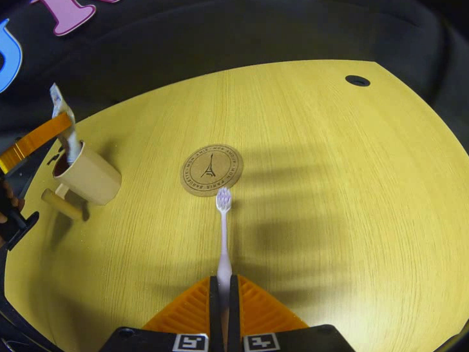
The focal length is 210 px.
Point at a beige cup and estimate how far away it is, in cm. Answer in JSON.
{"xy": [89, 177], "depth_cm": 26.0}
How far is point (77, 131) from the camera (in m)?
0.542
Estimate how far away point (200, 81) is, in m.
0.446
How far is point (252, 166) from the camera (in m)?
0.262
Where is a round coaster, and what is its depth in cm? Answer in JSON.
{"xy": [212, 166], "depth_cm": 28.2}
